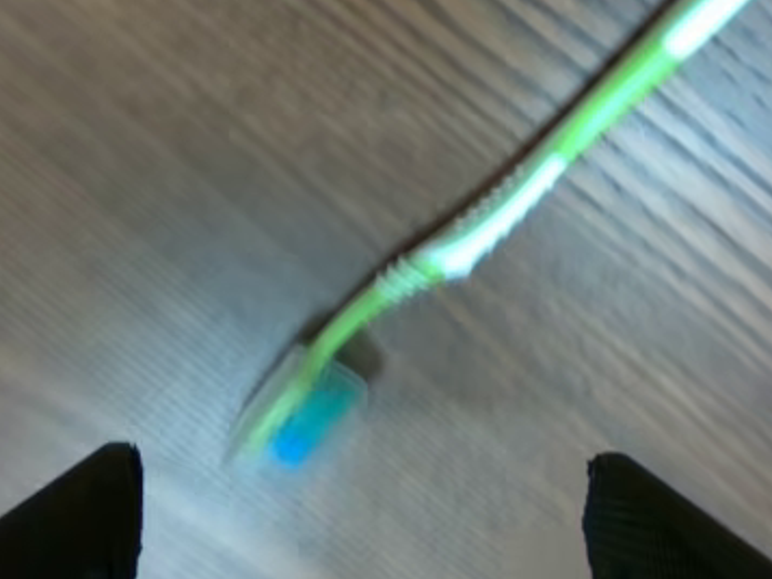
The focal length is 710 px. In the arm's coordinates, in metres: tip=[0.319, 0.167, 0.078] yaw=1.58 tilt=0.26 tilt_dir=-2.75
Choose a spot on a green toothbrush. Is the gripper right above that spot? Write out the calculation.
Green toothbrush: at (442, 260)
Spot straight below the gripper: (399, 297)
Offset right in the image: about 0.010 m
Offset up in the image: about 0.011 m
Image right, in the arm's axes = (cos(yaw), sin(yaw)) = (cos(1.58), sin(1.58)) = (-0.009, 1.000)
Image up, in the arm's axes = (-sin(yaw), cos(yaw)) = (-1.000, -0.009)
Move = offset right * image right + offset up * image up = 0.010 * (-0.009, 1.000) + 0.011 * (-1.000, -0.009) = (-0.011, 0.010) m
New position = tip + move = (0.319, 0.167) + (-0.011, 0.010) = (0.308, 0.177) m
Length of the move = sqrt((-0.011)^2 + 0.010^2) = 0.015 m
Lined up (within 0.02 m)? 0.015 < 0.02, so yes
